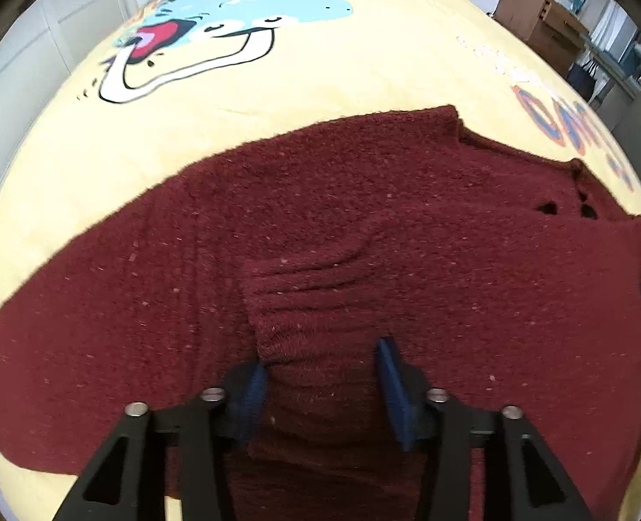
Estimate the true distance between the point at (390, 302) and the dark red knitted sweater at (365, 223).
Around 0.038 m.
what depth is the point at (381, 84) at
Around 0.231 m.
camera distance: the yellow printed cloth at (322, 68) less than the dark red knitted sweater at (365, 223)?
No.
